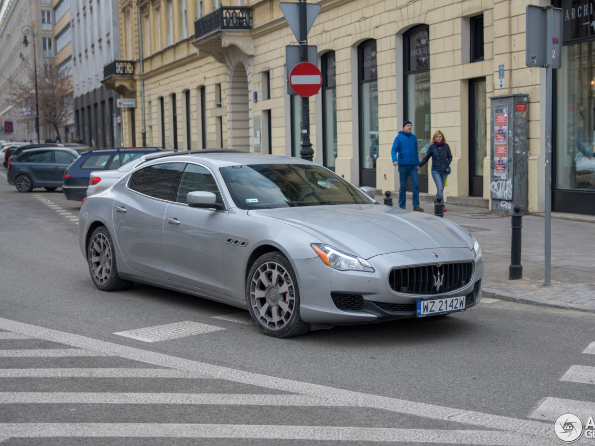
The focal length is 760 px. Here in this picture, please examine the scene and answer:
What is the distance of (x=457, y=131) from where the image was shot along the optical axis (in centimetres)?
1726

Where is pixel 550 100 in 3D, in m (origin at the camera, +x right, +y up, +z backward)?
(2.64, 1.28, -7.94)

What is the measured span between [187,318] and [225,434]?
10.0 ft

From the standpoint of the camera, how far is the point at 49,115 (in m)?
70.2

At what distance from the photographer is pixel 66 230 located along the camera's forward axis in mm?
15165

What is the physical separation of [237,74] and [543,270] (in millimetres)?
22596

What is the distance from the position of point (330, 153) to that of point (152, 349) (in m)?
18.1

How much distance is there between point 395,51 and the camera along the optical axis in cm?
1927

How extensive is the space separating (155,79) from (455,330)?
37.8 meters

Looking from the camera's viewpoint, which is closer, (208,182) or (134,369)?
(134,369)

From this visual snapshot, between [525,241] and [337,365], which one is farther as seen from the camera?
[525,241]

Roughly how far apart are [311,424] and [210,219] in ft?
9.86

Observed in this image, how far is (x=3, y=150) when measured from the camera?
58.2 metres

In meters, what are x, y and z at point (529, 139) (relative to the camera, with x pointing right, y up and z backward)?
(4.52, 1.62, -14.82)

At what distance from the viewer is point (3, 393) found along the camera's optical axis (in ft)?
16.1

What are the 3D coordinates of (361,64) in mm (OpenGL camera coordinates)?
(1793, 4439, -21303)

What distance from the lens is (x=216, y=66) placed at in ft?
104

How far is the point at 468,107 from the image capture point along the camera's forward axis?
17.2 m

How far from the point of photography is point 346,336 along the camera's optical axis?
20.6ft

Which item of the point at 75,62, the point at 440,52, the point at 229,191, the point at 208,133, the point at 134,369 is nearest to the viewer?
the point at 134,369

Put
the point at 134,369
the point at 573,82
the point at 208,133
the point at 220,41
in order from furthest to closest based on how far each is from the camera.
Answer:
the point at 208,133 > the point at 220,41 > the point at 573,82 > the point at 134,369

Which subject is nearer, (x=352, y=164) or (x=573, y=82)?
(x=573, y=82)

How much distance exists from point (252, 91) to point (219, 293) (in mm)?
21775
